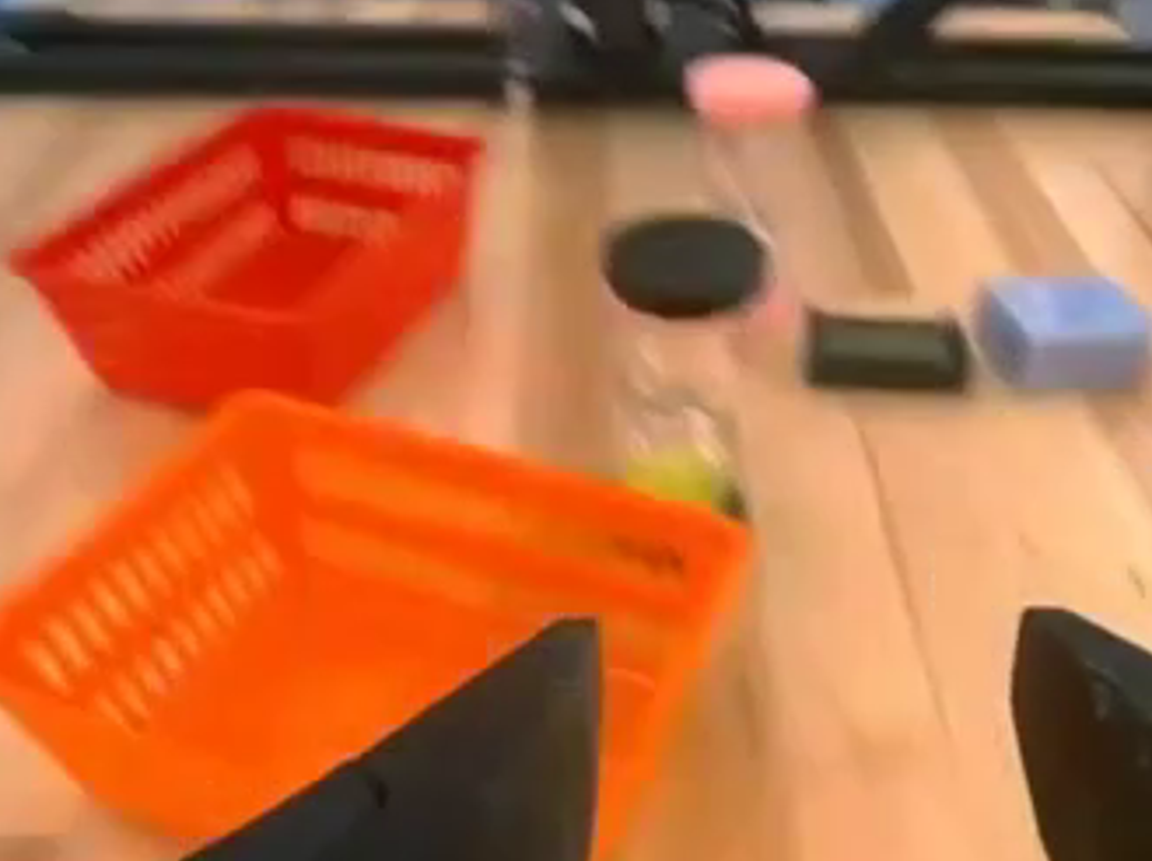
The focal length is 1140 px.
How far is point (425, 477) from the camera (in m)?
0.31
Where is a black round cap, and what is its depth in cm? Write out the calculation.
Location: (684, 264)
Edges: (604, 267), (765, 267)
Apparent span = 765 - 604 = 161 px
Actual span ≈ 4.4 cm
Depth = focal length · actual span / apparent span = 1140 · 4.4 / 161 = 31.2 cm
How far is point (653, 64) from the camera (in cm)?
64.4
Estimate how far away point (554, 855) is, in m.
0.08
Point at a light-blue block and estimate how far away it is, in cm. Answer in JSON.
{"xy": [1066, 330], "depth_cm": 43.3}
